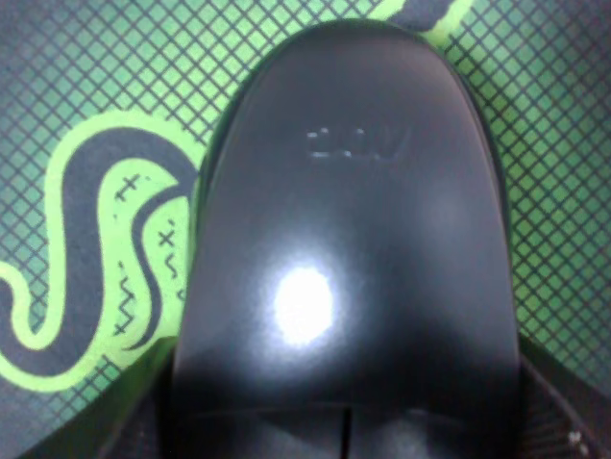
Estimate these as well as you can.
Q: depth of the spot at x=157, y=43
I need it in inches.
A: 5.1 in.
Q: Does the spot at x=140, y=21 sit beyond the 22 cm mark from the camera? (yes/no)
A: No
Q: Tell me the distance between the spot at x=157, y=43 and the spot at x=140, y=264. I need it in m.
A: About 0.049 m, straight-line.
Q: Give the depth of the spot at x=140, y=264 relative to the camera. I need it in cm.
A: 13.5 cm.
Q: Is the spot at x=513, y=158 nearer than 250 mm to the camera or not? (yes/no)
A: Yes
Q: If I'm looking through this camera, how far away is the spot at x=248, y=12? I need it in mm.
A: About 128 mm.
